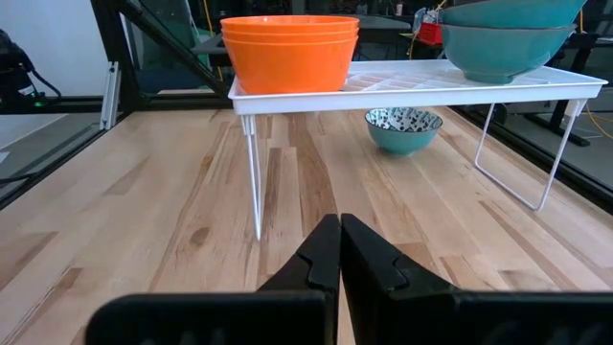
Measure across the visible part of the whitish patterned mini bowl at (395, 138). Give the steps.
True size ≈ 9.9 cm
Edges: (369, 131), (437, 131)
Apparent size = 437 − 369 = 68 px
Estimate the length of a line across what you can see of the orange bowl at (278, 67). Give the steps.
True size ≈ 10.5 cm
Edges: (233, 65), (349, 64)
Apparent size = √((349 − 233)² + (65 − 64)²) = 116 px
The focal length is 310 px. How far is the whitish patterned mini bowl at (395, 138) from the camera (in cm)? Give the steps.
Depth = focal length × true size ÷ apparent size = 310 × 9.9 ÷ 68 = 45.1 cm
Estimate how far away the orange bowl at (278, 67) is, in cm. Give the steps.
Depth = focal length × true size ÷ apparent size = 310 × 10.5 ÷ 116 = 28.1 cm
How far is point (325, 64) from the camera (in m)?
0.267
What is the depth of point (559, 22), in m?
0.258
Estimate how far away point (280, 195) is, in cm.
40.2
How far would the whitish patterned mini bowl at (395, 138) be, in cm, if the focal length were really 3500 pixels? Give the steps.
Depth = focal length × true size ÷ apparent size = 3500 × 9.9 ÷ 68 = 509.6 cm
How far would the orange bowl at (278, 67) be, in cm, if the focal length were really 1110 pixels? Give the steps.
Depth = focal length × true size ÷ apparent size = 1110 × 10.5 ÷ 116 = 100.5 cm
